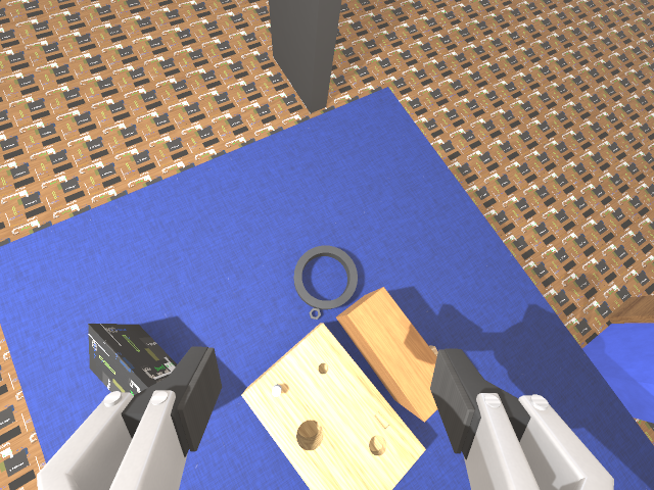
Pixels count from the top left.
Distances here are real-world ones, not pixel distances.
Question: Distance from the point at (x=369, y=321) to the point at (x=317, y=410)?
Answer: 0.14 m

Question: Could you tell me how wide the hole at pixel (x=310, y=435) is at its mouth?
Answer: 0.03 m

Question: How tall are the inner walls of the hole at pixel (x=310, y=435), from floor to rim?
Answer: 0.04 m

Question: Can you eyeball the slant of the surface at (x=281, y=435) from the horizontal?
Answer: 0°

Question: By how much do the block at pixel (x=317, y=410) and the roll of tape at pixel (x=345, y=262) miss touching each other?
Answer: 0.02 m

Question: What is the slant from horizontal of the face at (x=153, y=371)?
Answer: 90°

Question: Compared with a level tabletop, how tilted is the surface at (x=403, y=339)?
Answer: 0°

